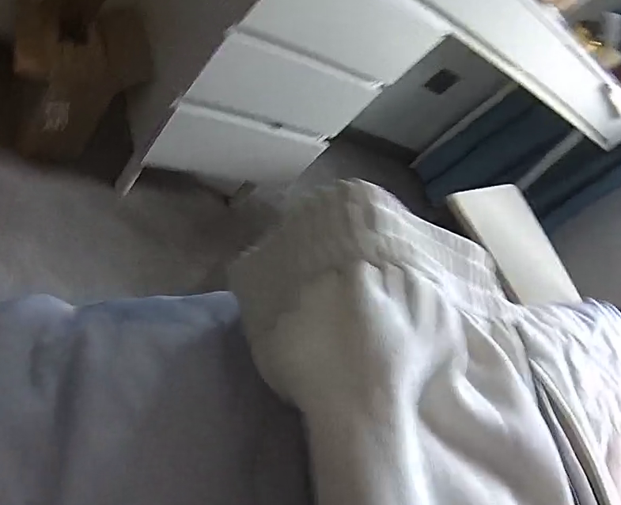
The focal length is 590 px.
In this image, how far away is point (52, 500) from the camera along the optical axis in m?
0.163

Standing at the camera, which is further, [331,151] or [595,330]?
[331,151]

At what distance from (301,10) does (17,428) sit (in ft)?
2.696

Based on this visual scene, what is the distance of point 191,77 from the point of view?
0.942 metres

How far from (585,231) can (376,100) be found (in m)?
0.761

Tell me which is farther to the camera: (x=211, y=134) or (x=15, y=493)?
(x=211, y=134)

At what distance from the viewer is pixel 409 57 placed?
1.031 metres

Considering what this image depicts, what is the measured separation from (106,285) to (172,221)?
23.5cm

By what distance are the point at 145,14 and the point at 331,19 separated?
431 millimetres

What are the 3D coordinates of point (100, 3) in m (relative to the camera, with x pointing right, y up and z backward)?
(-0.427, 0.536, -1.098)

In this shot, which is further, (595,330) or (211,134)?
(211,134)

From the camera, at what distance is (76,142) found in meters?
1.087

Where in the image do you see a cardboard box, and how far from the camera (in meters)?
[62,72], 0.943 meters

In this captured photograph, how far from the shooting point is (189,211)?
124.1cm

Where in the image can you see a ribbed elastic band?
(386,237)

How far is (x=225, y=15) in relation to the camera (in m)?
0.886

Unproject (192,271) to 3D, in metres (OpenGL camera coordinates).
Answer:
(-0.231, -0.032, -1.153)

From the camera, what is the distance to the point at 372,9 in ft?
2.963

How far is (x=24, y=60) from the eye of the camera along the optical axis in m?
0.927
